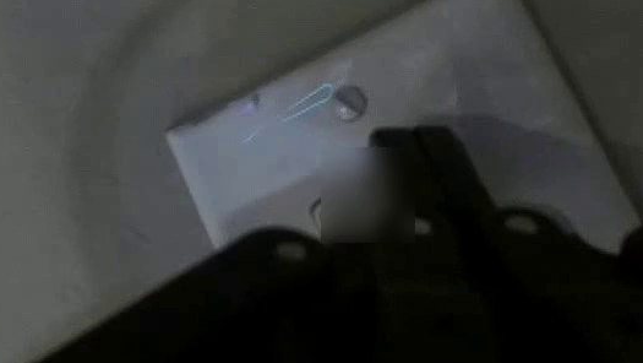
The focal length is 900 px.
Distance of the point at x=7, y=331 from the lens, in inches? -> 8.2 inches
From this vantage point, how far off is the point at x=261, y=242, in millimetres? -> 122 millimetres
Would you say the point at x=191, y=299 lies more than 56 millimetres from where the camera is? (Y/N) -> Y
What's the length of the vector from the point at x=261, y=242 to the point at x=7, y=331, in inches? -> 4.3 inches
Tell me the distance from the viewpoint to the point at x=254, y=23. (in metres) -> 0.195 metres
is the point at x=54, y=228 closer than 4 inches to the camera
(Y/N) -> N
